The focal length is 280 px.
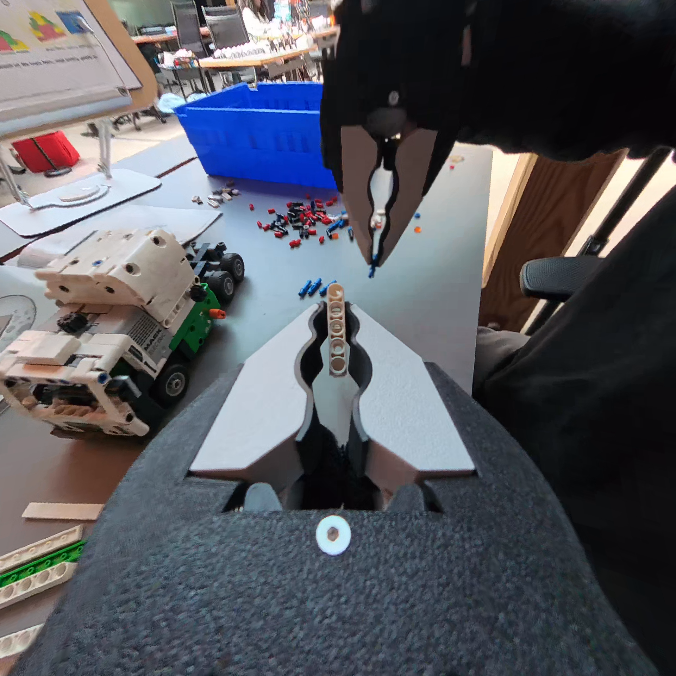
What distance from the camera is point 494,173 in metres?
2.231

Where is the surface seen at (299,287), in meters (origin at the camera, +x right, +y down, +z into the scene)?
(-0.041, -0.054, 0.305)

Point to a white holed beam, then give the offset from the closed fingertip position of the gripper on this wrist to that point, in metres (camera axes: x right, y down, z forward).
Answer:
(337, 331), offset (0.000, 0.011, -0.032)

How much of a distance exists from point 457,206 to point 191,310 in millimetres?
373

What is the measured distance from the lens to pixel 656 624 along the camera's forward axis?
0.132 m

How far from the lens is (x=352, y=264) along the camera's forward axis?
0.326 meters

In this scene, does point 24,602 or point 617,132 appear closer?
point 24,602

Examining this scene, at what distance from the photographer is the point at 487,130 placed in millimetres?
255

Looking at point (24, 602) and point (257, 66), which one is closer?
point (24, 602)

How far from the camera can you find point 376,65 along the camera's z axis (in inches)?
6.49

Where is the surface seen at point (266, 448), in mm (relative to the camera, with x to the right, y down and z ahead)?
(-17, 26, 68)

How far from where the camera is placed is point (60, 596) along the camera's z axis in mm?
148

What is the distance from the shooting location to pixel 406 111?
7.12 inches

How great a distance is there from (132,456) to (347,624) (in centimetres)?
21.5

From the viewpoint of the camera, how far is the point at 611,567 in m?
0.153

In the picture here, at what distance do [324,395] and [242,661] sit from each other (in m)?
0.181

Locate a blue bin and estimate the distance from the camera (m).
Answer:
(256, 135), 0.437 m

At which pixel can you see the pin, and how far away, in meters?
(372, 269), 0.250 meters

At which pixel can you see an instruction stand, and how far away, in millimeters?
[62, 62], 375 millimeters

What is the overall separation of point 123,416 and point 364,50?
25.3cm

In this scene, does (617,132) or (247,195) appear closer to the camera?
(617,132)
